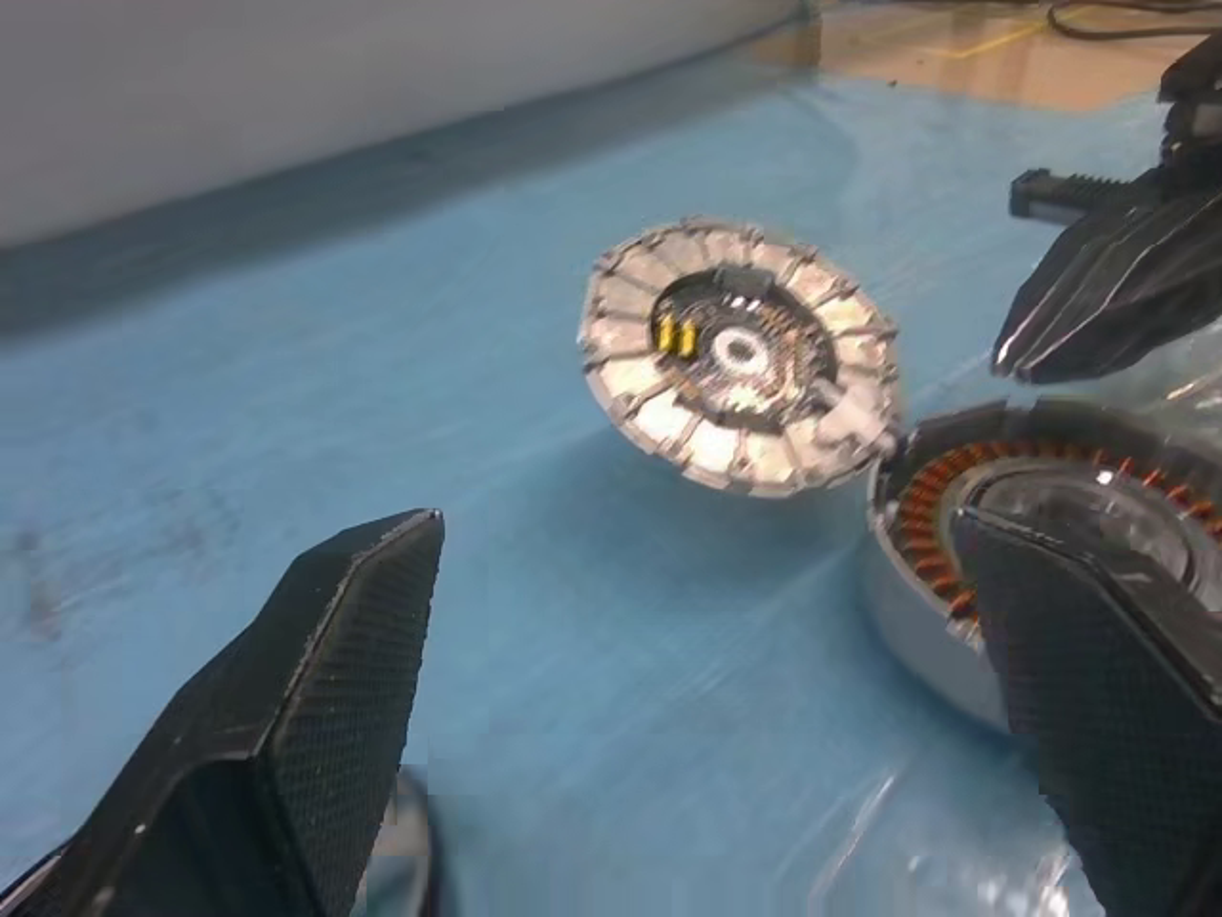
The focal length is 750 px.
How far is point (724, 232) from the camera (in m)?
0.22
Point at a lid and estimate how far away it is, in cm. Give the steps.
Position in the image: (739, 358)
Opposite edges: (580, 326), (897, 389)
Apparent size = √((897 - 580)² + (389 - 326)²) = 323 px
Physical size ≈ 8.7 cm
Depth = focal length · physical size / apparent size = 750 · 8.7 / 323 = 20.2 cm
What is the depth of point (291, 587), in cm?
7.3
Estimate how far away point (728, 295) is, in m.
0.22
